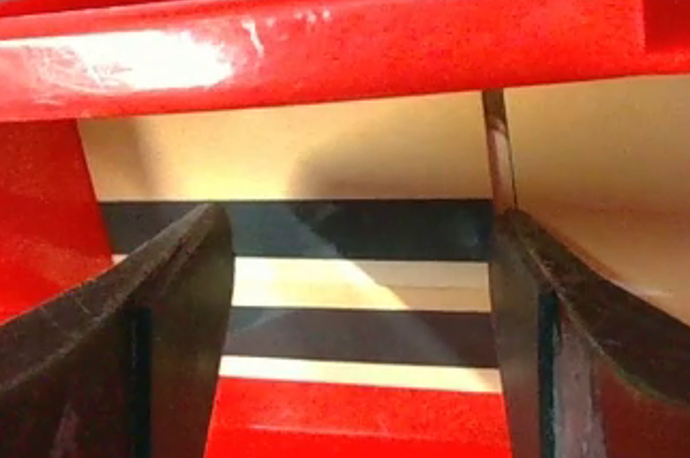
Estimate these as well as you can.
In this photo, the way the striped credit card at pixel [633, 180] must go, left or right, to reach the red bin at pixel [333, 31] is left.
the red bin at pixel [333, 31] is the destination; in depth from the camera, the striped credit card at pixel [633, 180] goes closer
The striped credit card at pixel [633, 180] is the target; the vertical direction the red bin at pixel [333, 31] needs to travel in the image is down.
